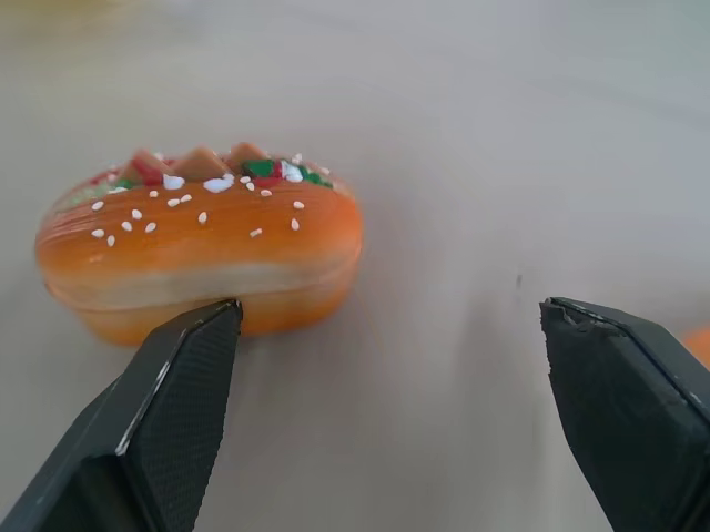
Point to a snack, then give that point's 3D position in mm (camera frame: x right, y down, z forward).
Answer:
[199, 248], at (-34, -4, 98)

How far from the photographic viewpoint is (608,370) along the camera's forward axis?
2.83 inches

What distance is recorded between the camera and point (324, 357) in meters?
0.116

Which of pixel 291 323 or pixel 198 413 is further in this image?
pixel 291 323

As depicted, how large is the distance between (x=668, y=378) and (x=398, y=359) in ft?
0.215

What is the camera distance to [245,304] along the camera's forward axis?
0.342 ft

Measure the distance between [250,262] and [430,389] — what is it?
0.186 feet

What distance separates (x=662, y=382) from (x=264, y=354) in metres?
0.086

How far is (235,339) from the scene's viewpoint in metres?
0.094

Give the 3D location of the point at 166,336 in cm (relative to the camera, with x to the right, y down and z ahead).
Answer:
(-3.1, 1.2, 7.4)

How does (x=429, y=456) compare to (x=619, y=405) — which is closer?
(x=619, y=405)

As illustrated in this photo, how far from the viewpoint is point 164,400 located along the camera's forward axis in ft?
0.207

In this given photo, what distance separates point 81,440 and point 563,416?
0.084 meters

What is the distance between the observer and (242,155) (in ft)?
0.343

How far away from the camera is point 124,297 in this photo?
9.8 cm

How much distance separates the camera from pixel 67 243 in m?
0.096

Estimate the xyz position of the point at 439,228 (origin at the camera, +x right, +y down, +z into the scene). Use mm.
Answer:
(30, -13, 146)
